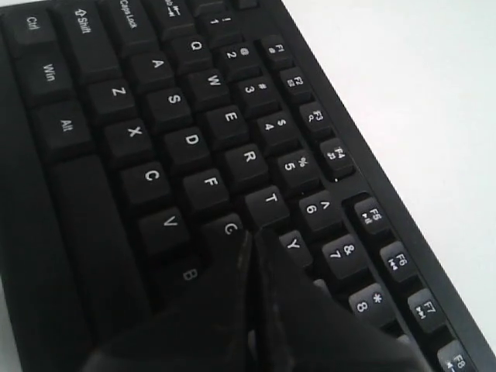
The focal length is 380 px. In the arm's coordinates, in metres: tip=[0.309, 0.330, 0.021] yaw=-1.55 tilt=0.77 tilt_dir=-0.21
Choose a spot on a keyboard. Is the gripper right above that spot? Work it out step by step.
Keyboard: at (167, 125)
Spot straight below the gripper: (244, 281)
Error right in the image ~ -0.031 m
Error up in the image ~ 0.058 m
Image right, in the arm's axes = (cos(yaw), sin(yaw)) = (cos(-1.55), sin(-1.55)) = (0.021, -1.000)
Image up, in the arm's axes = (-sin(yaw), cos(yaw)) = (1.000, 0.021)
Move = error right * image right + error up * image up = -0.031 * (0.021, -1.000) + 0.058 * (1.000, 0.021) = (0.057, 0.032) m
New position = tip + move = (0.309, 0.330) + (0.057, 0.032) = (0.366, 0.362) m
Length of the move = sqrt(0.057**2 + 0.032**2) = 0.065 m
Lined up (within 0.02 m)? 0.065 >= 0.02, so no
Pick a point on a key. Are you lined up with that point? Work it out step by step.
Key: at (87, 40)
Spot straight below the gripper: (244, 281)
Error right in the image ~ -0.065 m
Error up in the image ~ 0.092 m
Image right, in the arm's axes = (cos(yaw), sin(yaw)) = (cos(-1.55), sin(-1.55)) = (0.021, -1.000)
Image up, in the arm's axes = (-sin(yaw), cos(yaw)) = (1.000, 0.021)
Move = error right * image right + error up * image up = -0.065 * (0.021, -1.000) + 0.092 * (1.000, 0.021) = (0.091, 0.067) m
New position = tip + move = (0.309, 0.330) + (0.091, 0.067) = (0.400, 0.397) m
Length of the move = sqrt(0.091**2 + 0.067**2) = 0.113 m
Lined up (within 0.02 m)? 0.113 >= 0.02, so no
